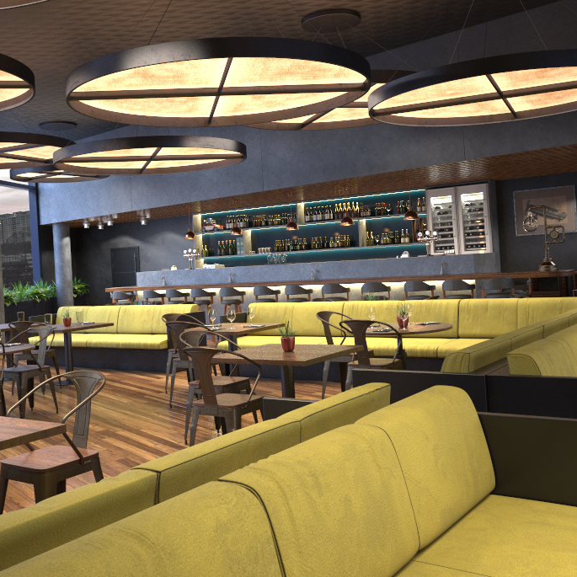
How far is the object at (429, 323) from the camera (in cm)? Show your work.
Opposite edges: (416, 324), (442, 323)
Real span ≈ 25.5 cm
Span in pixels = sqrt((442 - 416)^2 + (324 - 323)^2) = 26 px
Focal length ≈ 750 px
Distance from the camera = focal length * real span / span in pixels = 750 * 25.5 / 26 = 735.6 cm
